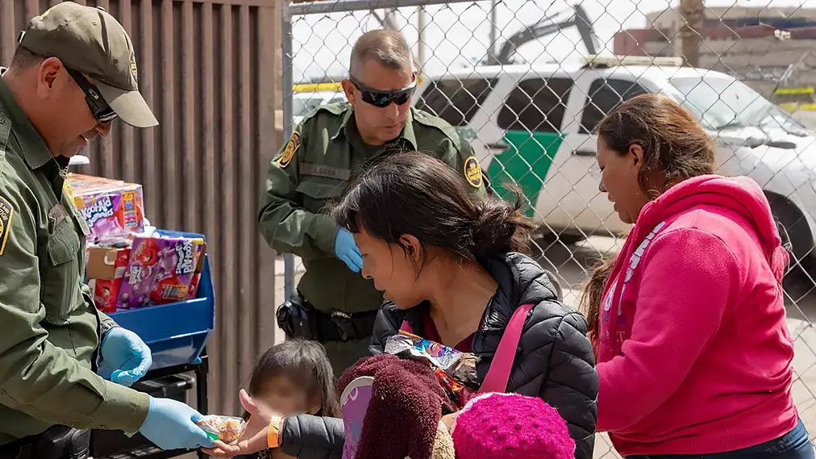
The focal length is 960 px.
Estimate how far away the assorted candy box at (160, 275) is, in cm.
335.4
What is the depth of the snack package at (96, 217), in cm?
329.9
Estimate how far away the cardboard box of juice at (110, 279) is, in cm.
322.7
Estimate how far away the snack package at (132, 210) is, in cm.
342.6
